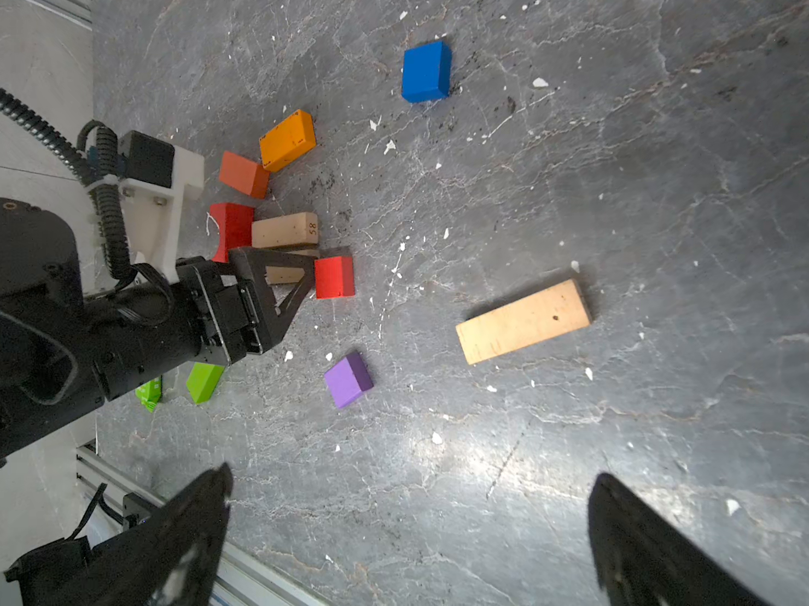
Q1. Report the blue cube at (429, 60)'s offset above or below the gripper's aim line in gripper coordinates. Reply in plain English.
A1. For the arm to point straight at the blue cube at (429, 60), its up/down shift in the gripper's own frame is 3.9 in up.

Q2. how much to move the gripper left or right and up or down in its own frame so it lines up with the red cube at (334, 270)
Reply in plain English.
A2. To center the red cube at (334, 270) on the tool axis, the gripper moves 2.2 in left and 1.5 in down.

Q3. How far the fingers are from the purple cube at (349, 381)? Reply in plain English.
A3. Straight-line range from the fingertips to the purple cube at (349, 381): 7.7 in.

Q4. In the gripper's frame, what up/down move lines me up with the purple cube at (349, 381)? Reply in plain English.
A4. For the arm to point straight at the purple cube at (349, 381), its up/down shift in the gripper's own frame is 4.1 in down.

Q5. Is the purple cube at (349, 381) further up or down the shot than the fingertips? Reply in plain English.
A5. The purple cube at (349, 381) is further up in the shot.

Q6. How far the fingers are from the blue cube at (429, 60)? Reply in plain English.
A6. Straight-line range from the fingertips to the blue cube at (429, 60): 9.5 in.

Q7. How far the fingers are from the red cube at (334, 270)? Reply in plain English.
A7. Straight-line range from the fingertips to the red cube at (334, 270): 8.4 in.

